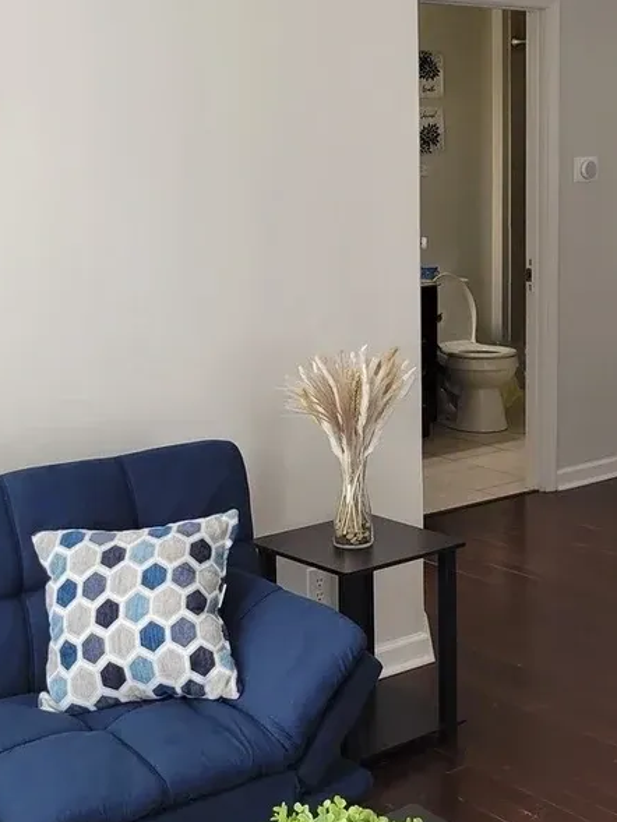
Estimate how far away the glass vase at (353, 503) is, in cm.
339.1
